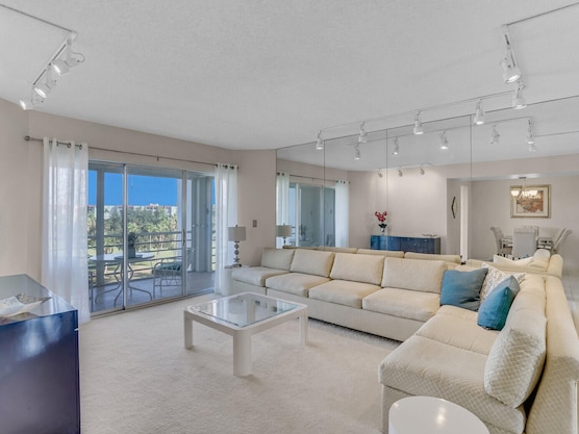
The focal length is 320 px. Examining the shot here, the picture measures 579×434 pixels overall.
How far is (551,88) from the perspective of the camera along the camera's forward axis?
9.57 feet

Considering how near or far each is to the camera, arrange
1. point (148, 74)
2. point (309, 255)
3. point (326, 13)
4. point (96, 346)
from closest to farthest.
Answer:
point (326, 13) → point (148, 74) → point (96, 346) → point (309, 255)

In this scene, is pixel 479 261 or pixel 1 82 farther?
pixel 479 261

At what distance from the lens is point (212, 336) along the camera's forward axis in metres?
3.63

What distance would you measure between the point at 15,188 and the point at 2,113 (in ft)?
2.61

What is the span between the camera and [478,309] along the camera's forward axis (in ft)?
9.82

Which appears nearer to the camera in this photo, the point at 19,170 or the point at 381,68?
the point at 381,68

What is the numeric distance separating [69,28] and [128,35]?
34 cm

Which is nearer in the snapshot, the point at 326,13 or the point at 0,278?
the point at 326,13

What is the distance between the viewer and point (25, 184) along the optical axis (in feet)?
12.1

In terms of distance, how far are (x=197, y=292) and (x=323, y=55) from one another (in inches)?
175

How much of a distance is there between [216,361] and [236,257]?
2.60 m

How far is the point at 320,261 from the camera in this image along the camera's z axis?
4.77 metres

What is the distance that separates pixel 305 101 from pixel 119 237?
10.9 feet

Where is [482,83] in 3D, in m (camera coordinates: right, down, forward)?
(1.72, -1.18, 2.80)

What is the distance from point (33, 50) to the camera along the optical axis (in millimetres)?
2300

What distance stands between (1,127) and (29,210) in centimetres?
94

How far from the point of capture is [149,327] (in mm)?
3947

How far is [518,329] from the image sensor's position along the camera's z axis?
1.66m

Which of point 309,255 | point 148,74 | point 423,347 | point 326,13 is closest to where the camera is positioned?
point 326,13

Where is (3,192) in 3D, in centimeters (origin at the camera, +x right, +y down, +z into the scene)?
(-305, -27, 344)

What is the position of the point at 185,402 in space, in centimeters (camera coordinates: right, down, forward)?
(-77, 138, 238)

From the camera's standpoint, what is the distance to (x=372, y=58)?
2355 millimetres
